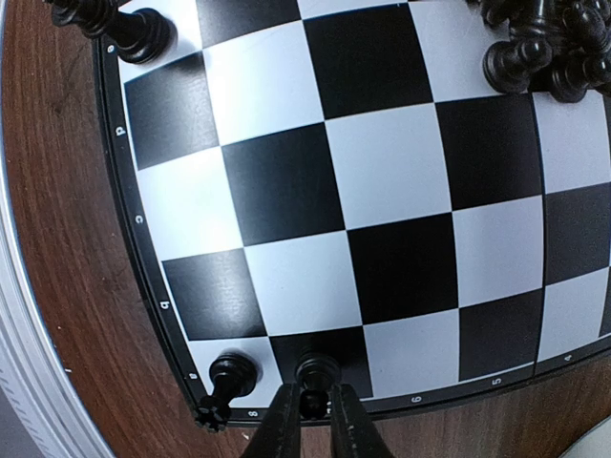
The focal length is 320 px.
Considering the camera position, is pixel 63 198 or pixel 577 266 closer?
pixel 577 266

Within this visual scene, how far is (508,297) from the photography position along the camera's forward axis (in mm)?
91

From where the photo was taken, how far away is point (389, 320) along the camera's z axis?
9.7 cm

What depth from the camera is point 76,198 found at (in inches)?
4.78

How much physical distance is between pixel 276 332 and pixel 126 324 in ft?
0.27

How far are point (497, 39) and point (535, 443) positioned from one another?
0.20 m

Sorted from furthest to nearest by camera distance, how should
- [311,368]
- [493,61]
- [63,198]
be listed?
[63,198] > [311,368] > [493,61]

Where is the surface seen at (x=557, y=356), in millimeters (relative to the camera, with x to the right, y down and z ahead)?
(96, 50, 93)

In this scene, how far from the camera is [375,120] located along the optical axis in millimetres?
85

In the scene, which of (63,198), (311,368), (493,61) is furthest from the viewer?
(63,198)

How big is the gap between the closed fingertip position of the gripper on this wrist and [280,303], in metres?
0.03

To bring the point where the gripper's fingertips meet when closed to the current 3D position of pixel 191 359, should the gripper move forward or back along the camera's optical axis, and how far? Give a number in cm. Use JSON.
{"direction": "forward", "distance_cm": 1.8}

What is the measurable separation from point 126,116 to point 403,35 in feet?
0.30

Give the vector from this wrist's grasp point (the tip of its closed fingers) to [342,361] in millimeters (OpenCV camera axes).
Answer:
(9, -9, 10)

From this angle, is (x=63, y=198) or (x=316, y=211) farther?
(x=63, y=198)

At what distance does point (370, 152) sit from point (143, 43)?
0.08 meters

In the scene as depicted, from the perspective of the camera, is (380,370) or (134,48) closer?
(134,48)

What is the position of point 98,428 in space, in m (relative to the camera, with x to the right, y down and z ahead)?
(-0.146, 0.139, 0.159)

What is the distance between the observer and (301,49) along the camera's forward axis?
0.272 ft

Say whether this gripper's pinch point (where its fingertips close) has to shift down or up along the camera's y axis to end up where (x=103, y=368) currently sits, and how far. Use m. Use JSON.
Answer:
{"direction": "down", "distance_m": 0.024}

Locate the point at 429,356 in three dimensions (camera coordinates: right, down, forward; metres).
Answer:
(0.040, 0.044, 0.099)

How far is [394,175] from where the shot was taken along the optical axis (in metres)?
0.09

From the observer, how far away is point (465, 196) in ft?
0.28

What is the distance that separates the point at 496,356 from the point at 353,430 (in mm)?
64

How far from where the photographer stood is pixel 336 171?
89 millimetres

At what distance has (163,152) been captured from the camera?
0.09 meters
